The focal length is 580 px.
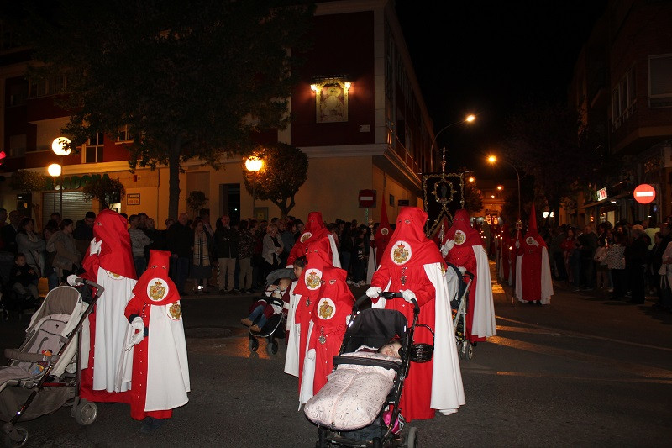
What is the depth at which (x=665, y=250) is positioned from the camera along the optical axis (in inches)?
520

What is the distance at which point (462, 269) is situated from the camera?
861 cm

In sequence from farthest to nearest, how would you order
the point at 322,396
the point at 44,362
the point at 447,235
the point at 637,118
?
the point at 637,118
the point at 447,235
the point at 44,362
the point at 322,396

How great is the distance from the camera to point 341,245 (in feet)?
63.1

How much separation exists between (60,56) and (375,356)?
47.9 feet

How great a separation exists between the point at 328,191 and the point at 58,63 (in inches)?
517

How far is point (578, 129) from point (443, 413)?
31.8 metres

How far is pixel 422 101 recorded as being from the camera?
52.1 m

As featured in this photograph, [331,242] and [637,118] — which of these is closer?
[331,242]

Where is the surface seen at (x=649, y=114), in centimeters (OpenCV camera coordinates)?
(1172, -408, 2162)

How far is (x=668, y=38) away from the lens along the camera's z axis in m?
21.5

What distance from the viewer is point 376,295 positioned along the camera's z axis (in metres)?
5.27

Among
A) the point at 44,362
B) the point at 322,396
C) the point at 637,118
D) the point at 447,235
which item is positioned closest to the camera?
the point at 322,396

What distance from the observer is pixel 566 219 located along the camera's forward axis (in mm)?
52219

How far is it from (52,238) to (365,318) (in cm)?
996

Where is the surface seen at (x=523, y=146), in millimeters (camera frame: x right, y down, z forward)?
(10958, -4511, 33781)

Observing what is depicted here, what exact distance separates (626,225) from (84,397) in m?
16.2

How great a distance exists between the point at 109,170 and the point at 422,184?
19823 millimetres

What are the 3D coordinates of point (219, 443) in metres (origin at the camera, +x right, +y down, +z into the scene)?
(-1.06, 2.00, 5.29)

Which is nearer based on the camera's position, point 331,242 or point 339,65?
point 331,242

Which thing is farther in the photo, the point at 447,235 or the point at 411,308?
the point at 447,235

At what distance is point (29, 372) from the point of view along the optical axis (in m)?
5.45

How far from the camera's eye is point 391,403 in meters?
4.63
